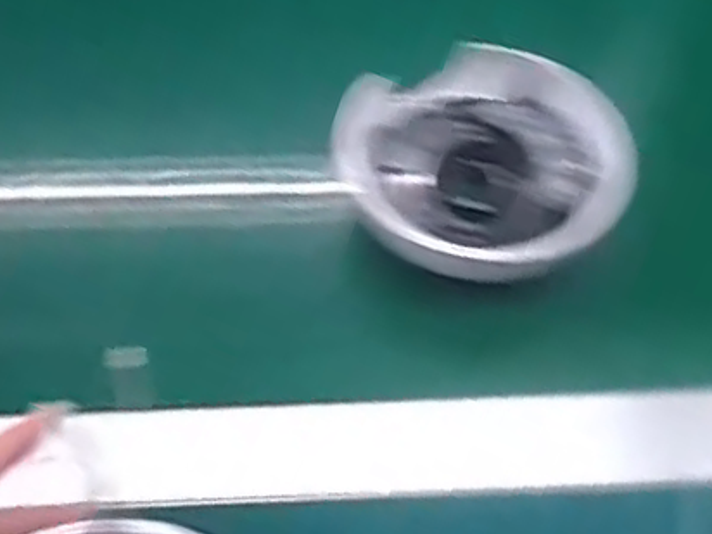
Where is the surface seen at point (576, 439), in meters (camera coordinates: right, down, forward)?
(0.094, 0.074, 0.442)

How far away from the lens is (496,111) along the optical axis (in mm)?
503

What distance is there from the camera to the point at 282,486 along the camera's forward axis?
409 mm

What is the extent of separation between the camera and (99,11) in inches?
34.16

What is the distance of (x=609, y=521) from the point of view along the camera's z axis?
0.405 metres

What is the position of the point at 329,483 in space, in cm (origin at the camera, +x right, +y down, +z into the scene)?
(-1.0, 8.7, 41.4)

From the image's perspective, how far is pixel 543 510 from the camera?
405 millimetres

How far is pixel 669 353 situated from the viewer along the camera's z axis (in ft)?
2.577

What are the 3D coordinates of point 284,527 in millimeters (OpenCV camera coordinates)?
(-27, 101, 399)

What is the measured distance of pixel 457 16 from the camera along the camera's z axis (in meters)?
1.050

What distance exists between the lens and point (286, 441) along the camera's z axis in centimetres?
42.5

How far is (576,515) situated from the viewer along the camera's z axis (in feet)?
1.328
